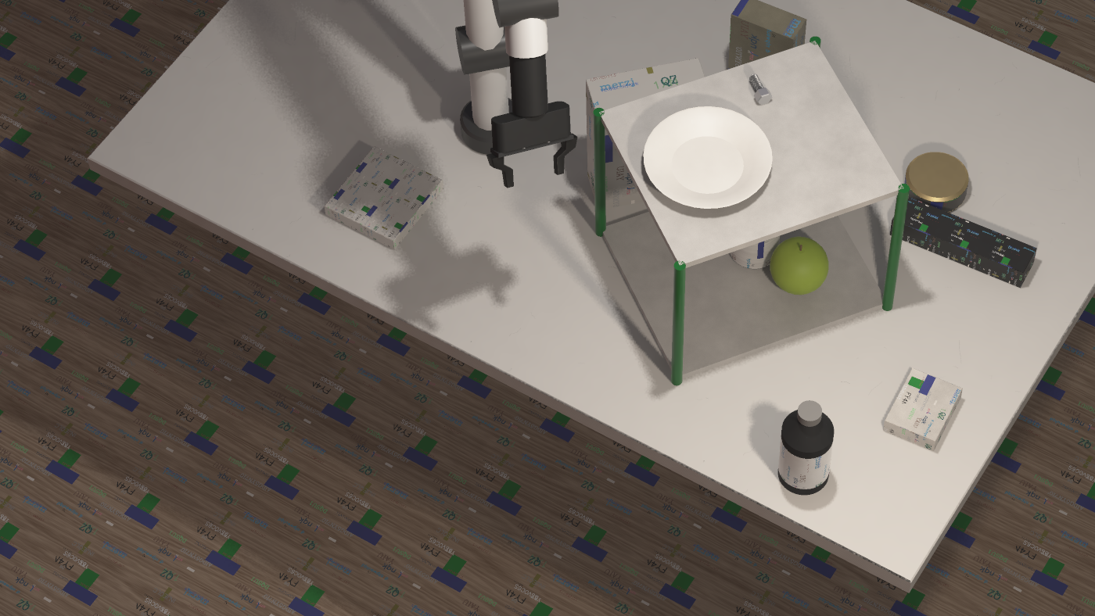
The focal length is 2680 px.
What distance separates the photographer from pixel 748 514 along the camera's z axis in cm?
417.4

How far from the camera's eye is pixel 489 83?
359.8cm

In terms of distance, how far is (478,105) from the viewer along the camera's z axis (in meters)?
3.64

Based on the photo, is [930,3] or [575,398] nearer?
[575,398]

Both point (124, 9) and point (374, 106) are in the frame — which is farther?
point (124, 9)

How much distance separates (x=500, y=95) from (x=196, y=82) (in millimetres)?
462

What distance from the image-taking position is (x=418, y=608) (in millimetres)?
4096

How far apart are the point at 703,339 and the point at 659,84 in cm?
33.8

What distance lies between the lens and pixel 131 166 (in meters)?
3.71

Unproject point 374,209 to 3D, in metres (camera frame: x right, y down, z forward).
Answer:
(-0.235, -0.133, 3.628)

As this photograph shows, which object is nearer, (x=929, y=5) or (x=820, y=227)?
(x=820, y=227)

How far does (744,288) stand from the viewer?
3553mm

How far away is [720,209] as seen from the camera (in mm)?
3317

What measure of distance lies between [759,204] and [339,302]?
4.136ft

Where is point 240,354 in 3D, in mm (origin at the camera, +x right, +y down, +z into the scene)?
(-500, 76, 4366)

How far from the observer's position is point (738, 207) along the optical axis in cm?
331.8

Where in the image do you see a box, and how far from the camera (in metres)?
(922, 409), 3.423 metres

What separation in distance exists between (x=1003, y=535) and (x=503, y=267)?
1024mm
